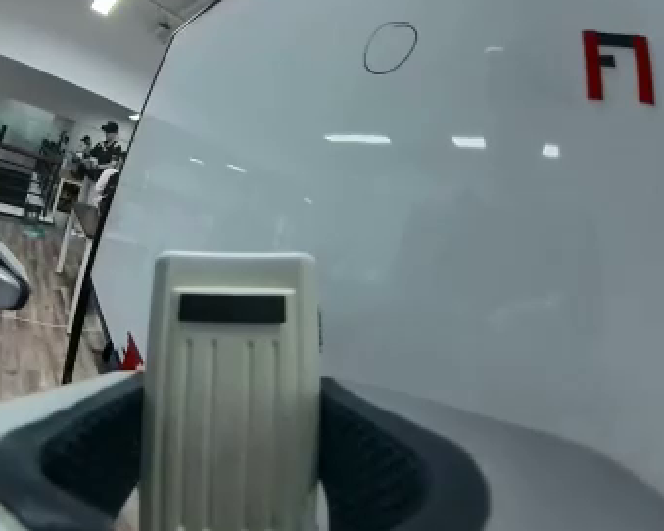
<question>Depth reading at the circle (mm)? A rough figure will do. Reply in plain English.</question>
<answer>It's 249 mm away.</answer>
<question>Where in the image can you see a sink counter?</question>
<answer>I can't see the sink counter here.</answer>
